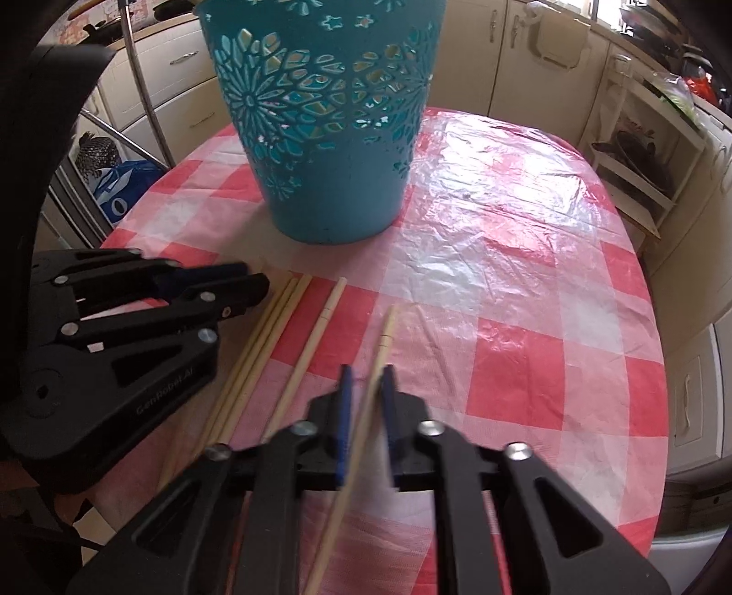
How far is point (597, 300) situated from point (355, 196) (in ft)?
0.581

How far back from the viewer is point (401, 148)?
131 mm

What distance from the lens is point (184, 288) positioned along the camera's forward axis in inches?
4.50

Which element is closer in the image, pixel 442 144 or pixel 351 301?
pixel 351 301

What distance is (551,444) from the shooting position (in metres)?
0.106

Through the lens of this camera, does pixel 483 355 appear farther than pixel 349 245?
No

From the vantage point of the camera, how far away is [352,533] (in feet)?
0.297

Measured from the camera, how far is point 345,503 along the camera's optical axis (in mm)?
99

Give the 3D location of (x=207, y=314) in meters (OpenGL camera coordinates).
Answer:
(-0.064, -0.003, -0.099)

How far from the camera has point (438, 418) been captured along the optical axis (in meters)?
0.119

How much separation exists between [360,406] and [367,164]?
11.7cm

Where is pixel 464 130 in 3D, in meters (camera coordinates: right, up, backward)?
(0.114, 0.208, -0.272)

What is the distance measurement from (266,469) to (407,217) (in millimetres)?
175

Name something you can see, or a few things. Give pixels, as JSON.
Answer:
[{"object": "blue bag", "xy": [119, 189]}, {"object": "posters", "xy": [73, 30]}]

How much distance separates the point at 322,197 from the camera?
0.464 feet

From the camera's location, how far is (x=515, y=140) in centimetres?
26.3

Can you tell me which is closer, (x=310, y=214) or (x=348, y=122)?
(x=348, y=122)

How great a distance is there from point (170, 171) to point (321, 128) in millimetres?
267
